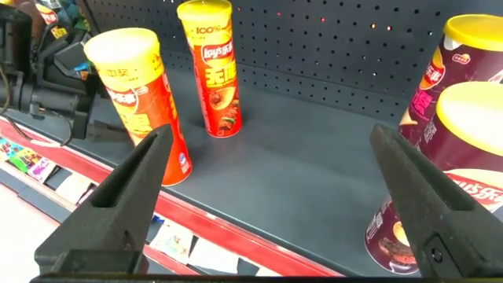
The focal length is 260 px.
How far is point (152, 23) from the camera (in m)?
0.584
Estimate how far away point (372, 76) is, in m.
0.432
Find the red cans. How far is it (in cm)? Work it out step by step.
Location: (142, 110)
Endpoints: (120, 118), (171, 91)
Apparent span = √((171 − 120)² + (118 − 91)²) = 58 px
Actual span ≈ 6.2 cm
Depth = focal length × actual span / apparent span = 260 × 6.2 / 58 = 27.8 cm
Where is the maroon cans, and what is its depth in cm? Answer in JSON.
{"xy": [464, 164], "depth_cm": 16.1}
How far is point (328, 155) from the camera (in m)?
0.415
